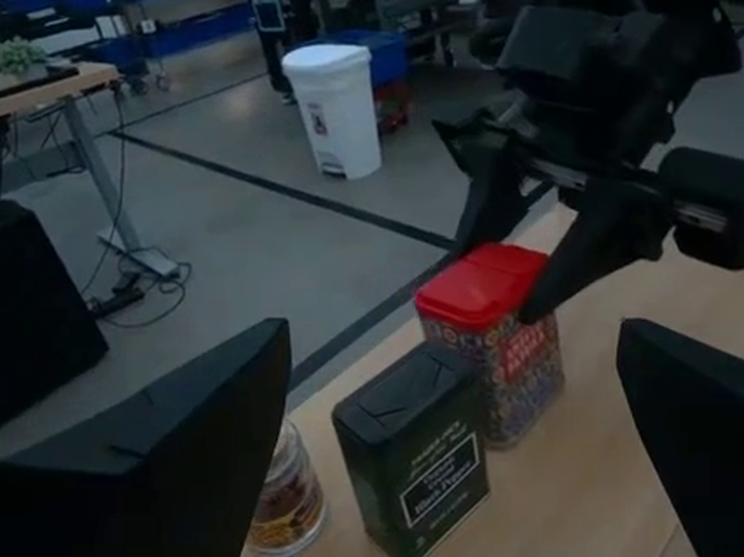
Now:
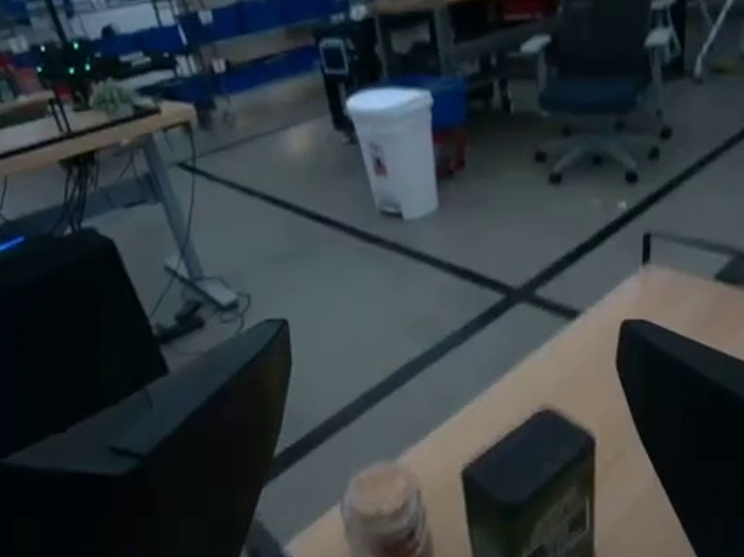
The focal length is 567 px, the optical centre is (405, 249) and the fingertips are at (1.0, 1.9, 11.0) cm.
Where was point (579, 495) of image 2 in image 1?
[465, 429]
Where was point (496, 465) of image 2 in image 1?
[364, 404]
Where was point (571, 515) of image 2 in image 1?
[457, 449]
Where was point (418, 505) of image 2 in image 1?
[299, 450]
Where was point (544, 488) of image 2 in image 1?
[416, 423]
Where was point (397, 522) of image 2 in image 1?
[276, 469]
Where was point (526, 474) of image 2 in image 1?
[397, 410]
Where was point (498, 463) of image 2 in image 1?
[366, 402]
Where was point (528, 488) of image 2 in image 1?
[398, 424]
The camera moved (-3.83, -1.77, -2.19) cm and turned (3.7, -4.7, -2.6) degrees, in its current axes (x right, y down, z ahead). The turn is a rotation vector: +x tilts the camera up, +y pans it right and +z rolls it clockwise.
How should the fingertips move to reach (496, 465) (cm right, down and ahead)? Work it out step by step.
In image 1: (364, 404)
Lens distortion: small
With the camera's turn undone = (364, 404) rotated by (-3.7, 4.7, 2.6) degrees = (402, 443)
Shift in x = 402 - 496 = -94 px
Pixels from centre = 402 - 405 = -3 px
Depth = (focal length · move right - pixels from centre · move ahead) / shift = (567 · (-3.83) - (-3) · (-2.19)) / (-94) = (-2171.61 - 6.57) / (-94) = -2178.18 / (-94) = 23.2 cm
Right of the camera = (x - centre x) · depth / focal length = (496 - 405) · 23.2 / 567 = 3.7 cm
Down from the camera = (y - centre y) · depth / focal length = (465 - 249) · 23.2 / 567 = 8.8 cm
From the fingertips = (right, down, depth) - fingertips = (3.7, 8.8, 23.2) - (1.0, 1.9, 11.0) = (2.7, 6.9, 12.2) cm
Between the fingers? no
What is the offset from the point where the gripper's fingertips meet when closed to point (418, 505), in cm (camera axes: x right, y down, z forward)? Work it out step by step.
In image 1: (299, 450)
Lens distortion: small
With the camera's turn undone = (299, 450) rotated by (-3.7, 4.7, 2.6) degrees = (335, 485)
Shift in x = 335 - 418 = -83 px
Pixels from centre = 335 - 405 = -70 px
Depth = (focal length · move right - pixels from centre · move ahead) / shift = (567 · (-3.83) - (-70) · (-2.19)) / (-83) = (-2171.61 - 153.3) / (-83) = -2324.91 / (-83) = 28.0 cm
Right of the camera = (x - centre x) · depth / focal length = (418 - 405) · 28.0 / 567 = 0.6 cm
Down from the camera = (y - centre y) · depth / focal length = (505 - 249) · 28.0 / 567 = 12.6 cm
From the fingertips = (right, down, depth) - fingertips = (0.6, 12.6, 28.0) - (1.0, 1.9, 11.0) = (-0.4, 10.7, 17.0) cm
Between the fingers? no
